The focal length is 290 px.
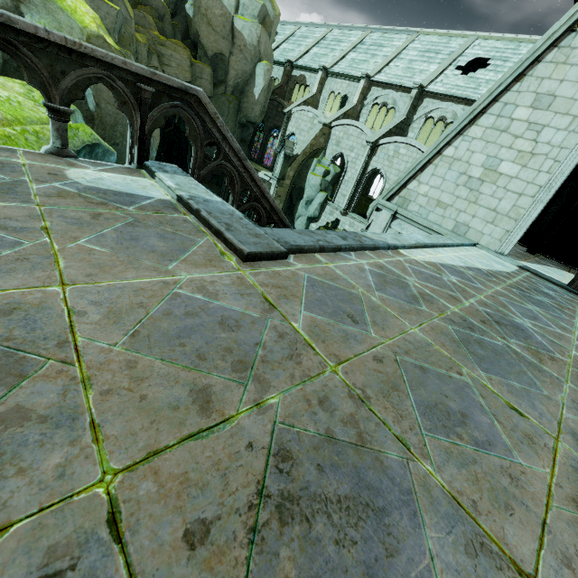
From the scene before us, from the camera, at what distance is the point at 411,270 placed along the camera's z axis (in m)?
4.36

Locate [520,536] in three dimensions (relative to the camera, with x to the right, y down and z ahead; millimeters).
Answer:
(1053, 1127, 1313)

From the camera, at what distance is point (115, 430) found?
1.13 metres

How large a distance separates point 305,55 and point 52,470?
44726 mm

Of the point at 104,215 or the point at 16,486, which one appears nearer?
the point at 16,486

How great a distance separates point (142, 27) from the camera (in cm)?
2442

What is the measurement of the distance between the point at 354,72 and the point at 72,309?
36.9 meters

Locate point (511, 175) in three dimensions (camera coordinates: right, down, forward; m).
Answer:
(6.37, -3.24, 8.27)

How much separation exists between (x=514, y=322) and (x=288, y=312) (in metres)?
3.42

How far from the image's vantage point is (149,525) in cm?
93

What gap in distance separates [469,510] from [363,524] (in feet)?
1.92

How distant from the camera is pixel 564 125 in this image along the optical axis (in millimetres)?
7402

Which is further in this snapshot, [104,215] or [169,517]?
[104,215]

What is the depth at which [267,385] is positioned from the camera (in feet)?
5.18

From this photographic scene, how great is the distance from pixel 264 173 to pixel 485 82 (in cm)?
2080

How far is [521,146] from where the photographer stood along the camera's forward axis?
8.04 metres

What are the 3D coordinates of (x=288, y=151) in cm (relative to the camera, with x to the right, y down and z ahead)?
(-4, -1276, 2677)

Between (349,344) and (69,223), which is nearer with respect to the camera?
(349,344)

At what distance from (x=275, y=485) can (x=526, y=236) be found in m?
18.3

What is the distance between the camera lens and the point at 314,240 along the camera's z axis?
3.75 metres

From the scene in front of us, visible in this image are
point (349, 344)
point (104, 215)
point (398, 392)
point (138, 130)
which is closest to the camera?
point (398, 392)

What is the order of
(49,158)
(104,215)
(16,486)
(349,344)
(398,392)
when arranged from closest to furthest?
(16,486)
(398,392)
(349,344)
(104,215)
(49,158)

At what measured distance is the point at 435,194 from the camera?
9727 mm
